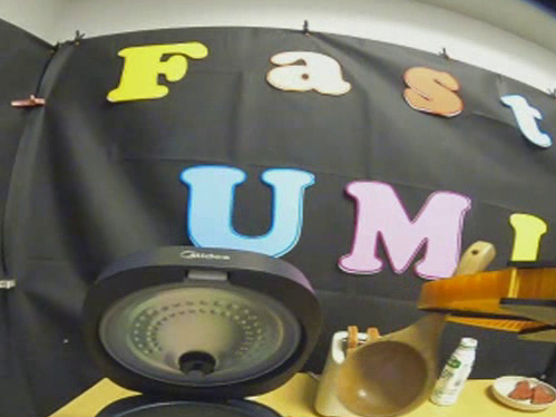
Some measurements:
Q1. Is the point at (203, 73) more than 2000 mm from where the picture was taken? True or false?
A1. False

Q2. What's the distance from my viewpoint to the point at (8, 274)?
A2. 806 mm

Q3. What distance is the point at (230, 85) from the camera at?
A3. 954 mm

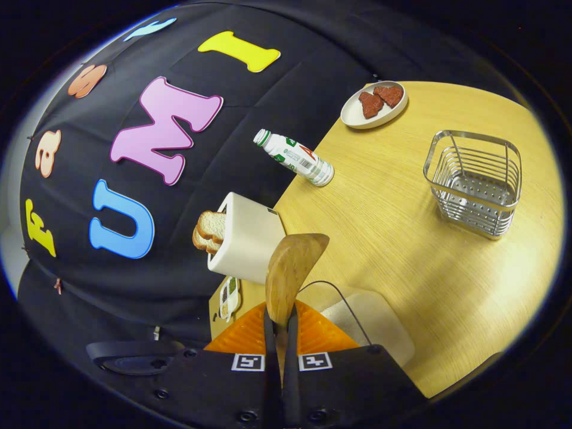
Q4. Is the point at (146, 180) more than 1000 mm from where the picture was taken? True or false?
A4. False

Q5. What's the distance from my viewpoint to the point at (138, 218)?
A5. 542 mm

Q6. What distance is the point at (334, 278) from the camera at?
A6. 299 mm

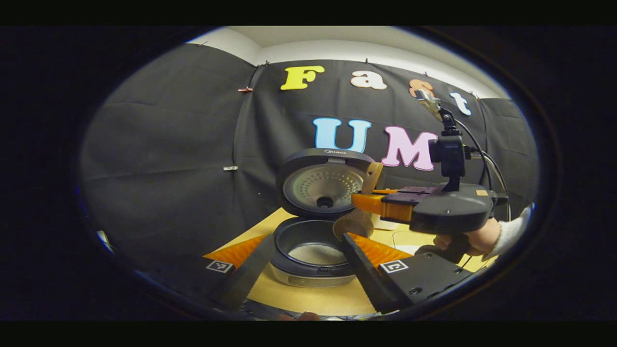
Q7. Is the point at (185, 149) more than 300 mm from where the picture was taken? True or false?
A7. True

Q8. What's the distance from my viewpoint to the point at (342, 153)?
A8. 271 mm

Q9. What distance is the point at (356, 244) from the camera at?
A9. 118 mm

